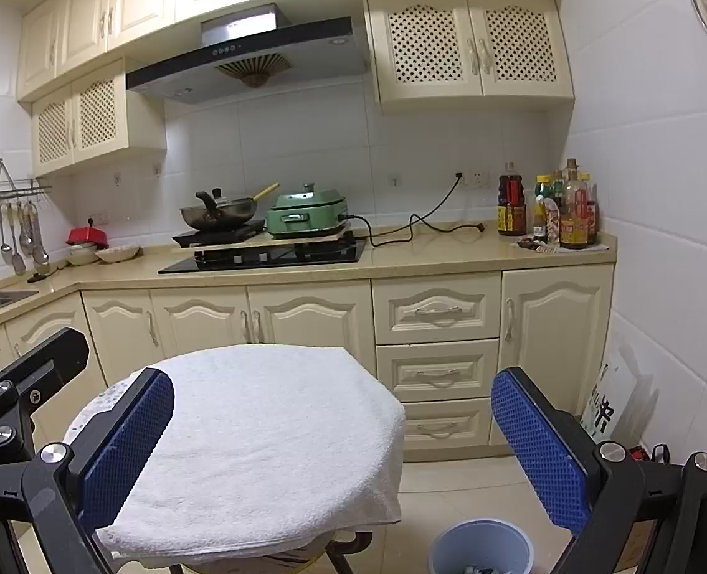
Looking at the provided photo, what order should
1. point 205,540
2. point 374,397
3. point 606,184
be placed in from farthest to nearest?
point 606,184 → point 374,397 → point 205,540

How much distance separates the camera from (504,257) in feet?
3.47

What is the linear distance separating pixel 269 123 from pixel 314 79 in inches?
10.86

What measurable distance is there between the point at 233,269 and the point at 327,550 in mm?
904

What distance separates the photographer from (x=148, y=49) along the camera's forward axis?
1202 millimetres

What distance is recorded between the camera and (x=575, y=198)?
1.02 m

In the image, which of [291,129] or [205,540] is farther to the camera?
[291,129]

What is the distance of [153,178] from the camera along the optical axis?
164.8 cm

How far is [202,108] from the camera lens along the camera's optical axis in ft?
5.04

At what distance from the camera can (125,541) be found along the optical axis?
0.931ft

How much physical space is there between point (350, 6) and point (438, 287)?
1.06 meters

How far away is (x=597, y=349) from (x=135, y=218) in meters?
2.10

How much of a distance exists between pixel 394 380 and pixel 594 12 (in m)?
1.31

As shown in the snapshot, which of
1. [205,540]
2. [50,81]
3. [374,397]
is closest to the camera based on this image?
[205,540]

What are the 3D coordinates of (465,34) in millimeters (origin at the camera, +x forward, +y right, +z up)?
(1044, 393, 834)

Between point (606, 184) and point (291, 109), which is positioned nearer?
point (606, 184)

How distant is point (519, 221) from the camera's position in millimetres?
1313

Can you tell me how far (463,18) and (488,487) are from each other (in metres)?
1.58

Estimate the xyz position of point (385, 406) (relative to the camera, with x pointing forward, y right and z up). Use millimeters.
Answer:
(553, 49, -179)

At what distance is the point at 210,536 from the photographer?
311mm

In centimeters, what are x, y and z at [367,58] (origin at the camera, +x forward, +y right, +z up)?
(134.1, 6.7, 91.1)

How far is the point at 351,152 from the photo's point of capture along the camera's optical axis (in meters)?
1.52

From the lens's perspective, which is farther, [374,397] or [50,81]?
[50,81]
